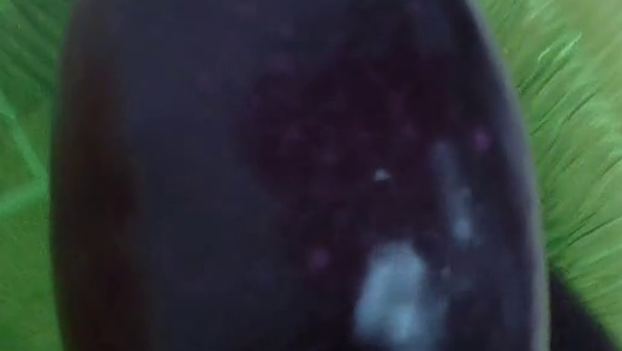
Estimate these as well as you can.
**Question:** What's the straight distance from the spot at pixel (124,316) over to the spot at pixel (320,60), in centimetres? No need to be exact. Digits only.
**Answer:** 3

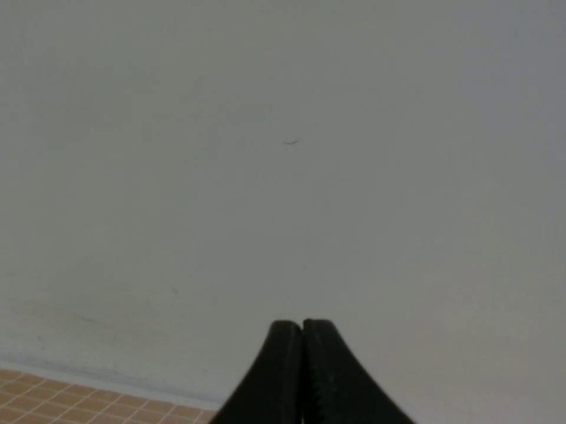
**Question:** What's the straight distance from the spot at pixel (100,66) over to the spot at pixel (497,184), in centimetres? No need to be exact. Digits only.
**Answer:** 37

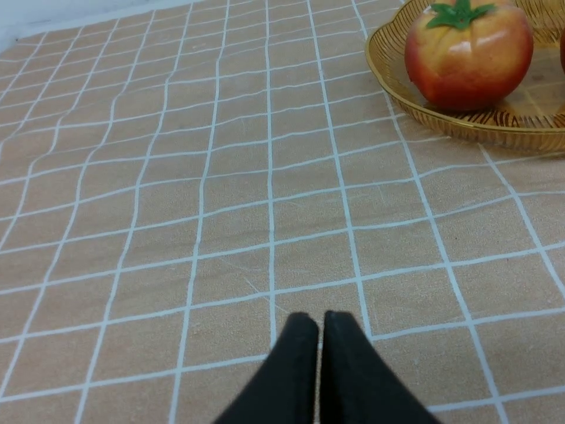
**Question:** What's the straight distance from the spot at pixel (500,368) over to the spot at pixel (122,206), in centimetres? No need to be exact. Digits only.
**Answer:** 27

